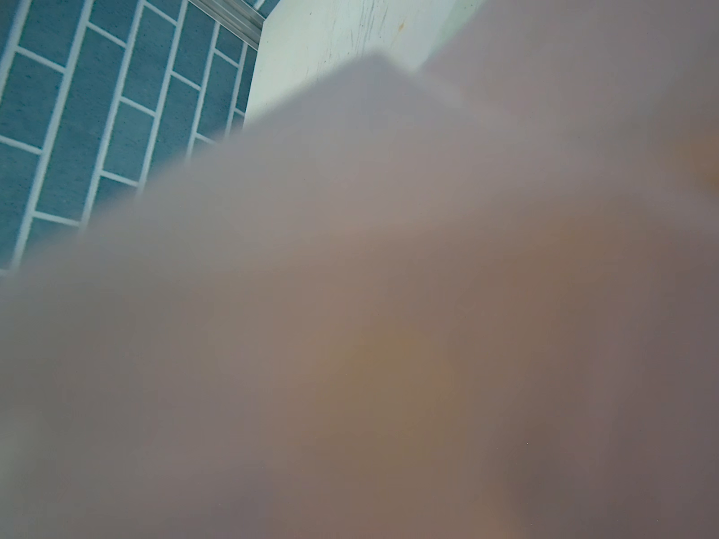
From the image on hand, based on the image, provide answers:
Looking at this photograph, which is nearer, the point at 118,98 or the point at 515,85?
the point at 515,85

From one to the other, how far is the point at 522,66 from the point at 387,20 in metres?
0.136

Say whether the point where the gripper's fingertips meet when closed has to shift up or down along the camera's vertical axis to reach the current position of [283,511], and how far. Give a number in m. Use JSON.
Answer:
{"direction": "down", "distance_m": 0.051}

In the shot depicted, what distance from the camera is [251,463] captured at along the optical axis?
0.162 meters

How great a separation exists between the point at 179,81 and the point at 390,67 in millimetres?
367

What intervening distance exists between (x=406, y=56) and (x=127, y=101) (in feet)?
1.278

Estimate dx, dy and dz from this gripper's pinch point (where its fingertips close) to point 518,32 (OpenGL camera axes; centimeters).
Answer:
(6.7, 16.2, -5.1)

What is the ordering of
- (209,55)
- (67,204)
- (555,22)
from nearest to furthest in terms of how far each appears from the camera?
(555,22), (67,204), (209,55)

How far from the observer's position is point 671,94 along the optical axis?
92 mm

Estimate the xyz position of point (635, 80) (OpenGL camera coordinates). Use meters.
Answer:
(0.100, 0.065, -0.101)

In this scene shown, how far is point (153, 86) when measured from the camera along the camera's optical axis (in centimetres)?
43.6

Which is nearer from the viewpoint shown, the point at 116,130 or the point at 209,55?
the point at 116,130

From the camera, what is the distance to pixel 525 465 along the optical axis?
2.91 inches

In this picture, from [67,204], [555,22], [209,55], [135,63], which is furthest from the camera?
[209,55]

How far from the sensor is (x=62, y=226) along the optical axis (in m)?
0.388

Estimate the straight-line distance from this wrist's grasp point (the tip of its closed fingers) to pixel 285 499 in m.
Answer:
0.084

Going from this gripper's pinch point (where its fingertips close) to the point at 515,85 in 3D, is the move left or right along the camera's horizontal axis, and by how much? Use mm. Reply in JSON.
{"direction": "right", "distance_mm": 64}

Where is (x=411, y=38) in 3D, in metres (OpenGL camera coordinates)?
(0.036, 0.144, -0.205)

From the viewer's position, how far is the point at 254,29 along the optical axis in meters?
0.496

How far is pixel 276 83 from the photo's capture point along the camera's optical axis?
0.382 metres

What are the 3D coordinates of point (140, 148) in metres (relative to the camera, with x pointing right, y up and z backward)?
(-0.272, 0.142, -0.425)

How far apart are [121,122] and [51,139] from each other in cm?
6.7

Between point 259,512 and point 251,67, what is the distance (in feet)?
1.891

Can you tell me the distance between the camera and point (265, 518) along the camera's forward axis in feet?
0.251

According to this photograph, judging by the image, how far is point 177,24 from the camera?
456mm

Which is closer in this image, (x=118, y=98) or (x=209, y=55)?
(x=118, y=98)

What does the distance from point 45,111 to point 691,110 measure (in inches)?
21.54
